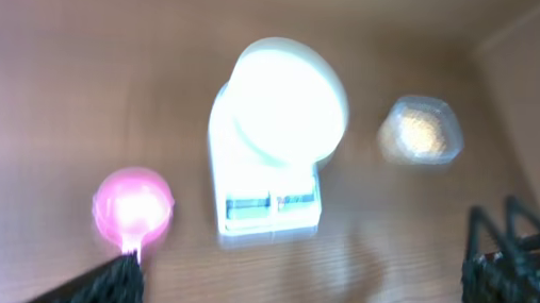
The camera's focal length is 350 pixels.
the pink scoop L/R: left
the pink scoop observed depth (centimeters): 38.1
